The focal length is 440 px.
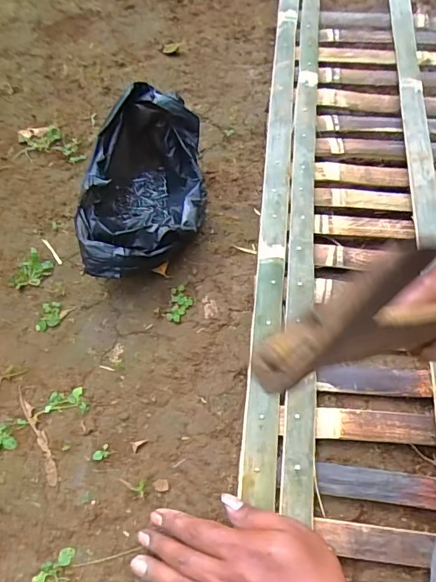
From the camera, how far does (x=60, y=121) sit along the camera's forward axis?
2.248ft

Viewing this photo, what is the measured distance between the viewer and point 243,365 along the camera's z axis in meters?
0.473

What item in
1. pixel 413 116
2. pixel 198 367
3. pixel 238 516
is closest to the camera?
pixel 238 516

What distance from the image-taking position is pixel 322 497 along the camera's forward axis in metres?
0.407

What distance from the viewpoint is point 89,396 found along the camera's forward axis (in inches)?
18.39

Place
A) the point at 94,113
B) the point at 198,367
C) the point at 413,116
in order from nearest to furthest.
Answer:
the point at 198,367 < the point at 413,116 < the point at 94,113

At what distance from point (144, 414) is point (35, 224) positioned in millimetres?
300

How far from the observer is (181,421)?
17.67 inches

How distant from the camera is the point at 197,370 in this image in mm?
476

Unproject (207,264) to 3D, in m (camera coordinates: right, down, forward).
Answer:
(-0.013, -0.032, 0.536)

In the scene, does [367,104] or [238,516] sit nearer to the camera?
[238,516]

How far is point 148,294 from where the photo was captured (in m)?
0.522

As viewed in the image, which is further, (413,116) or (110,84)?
(110,84)

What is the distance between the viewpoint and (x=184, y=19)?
2.684ft

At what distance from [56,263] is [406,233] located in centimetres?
42.6

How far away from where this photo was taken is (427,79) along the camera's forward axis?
647 mm

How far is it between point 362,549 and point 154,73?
0.728m

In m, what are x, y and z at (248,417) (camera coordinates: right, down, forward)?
(0.029, 0.122, 0.424)

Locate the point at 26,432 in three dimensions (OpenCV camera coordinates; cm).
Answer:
(-19.6, 14.5, 45.2)

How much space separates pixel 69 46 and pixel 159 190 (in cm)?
42.2

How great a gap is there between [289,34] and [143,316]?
0.507 metres

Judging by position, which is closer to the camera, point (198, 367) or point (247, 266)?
point (198, 367)

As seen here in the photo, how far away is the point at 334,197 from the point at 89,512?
0.439 metres
